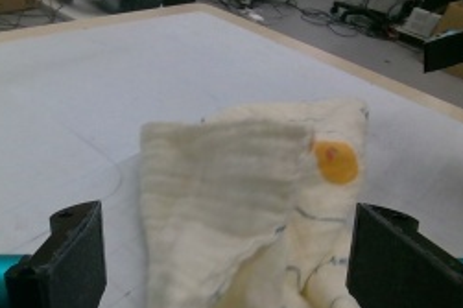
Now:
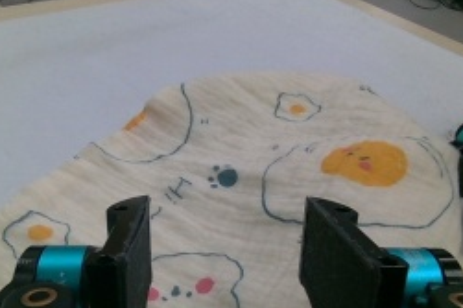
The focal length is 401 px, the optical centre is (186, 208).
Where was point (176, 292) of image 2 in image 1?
hidden
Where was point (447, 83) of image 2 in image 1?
[342, 99]
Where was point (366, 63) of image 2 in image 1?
[272, 84]
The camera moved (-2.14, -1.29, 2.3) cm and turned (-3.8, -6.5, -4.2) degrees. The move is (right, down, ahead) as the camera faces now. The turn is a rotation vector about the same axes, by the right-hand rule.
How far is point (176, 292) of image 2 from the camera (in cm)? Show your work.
In image 1: hidden, so can't triangulate
Depth ≈ 16.9 cm
